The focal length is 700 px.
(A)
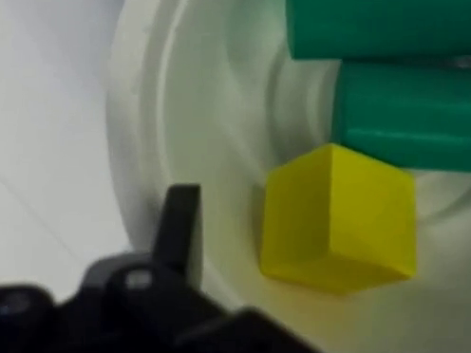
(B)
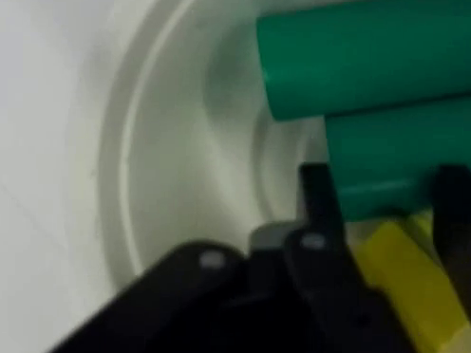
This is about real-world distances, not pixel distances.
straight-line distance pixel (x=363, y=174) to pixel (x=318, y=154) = 2.7 cm.
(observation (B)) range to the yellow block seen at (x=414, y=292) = 16.9 cm.
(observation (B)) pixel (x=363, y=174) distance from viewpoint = 18.0 cm.
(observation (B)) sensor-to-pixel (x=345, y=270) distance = 11.7 cm.
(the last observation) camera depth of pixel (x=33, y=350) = 22.8 cm.
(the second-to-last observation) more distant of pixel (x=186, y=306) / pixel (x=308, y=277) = Pixel (x=308, y=277).
